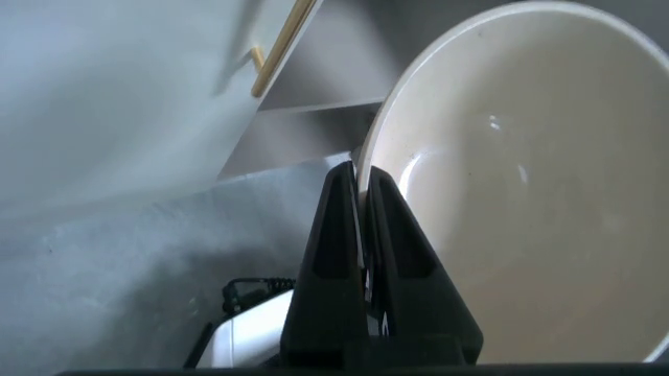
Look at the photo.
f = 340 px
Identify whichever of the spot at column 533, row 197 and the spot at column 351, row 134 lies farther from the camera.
spot at column 351, row 134

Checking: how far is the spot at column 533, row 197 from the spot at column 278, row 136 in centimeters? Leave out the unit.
69.3

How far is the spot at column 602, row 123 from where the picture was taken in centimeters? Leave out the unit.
14.6

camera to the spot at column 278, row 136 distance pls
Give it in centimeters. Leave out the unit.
80.7

